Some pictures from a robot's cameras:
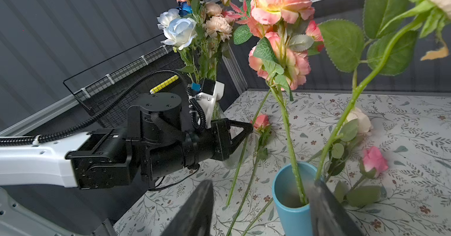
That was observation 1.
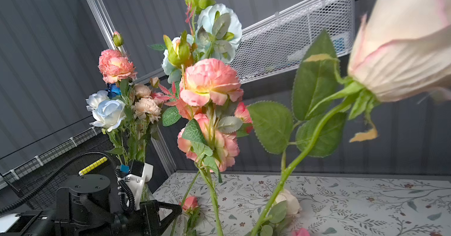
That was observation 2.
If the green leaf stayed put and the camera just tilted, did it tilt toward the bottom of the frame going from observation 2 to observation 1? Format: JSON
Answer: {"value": "yes"}
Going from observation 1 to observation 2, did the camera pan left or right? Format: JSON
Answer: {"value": "right"}
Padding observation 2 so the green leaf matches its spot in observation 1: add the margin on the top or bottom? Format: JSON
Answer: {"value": "bottom"}
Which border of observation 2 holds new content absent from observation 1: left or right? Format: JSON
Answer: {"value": "right"}
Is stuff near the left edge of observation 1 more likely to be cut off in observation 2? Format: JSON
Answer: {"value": "yes"}
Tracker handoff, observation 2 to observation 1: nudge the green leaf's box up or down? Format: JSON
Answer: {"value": "up"}
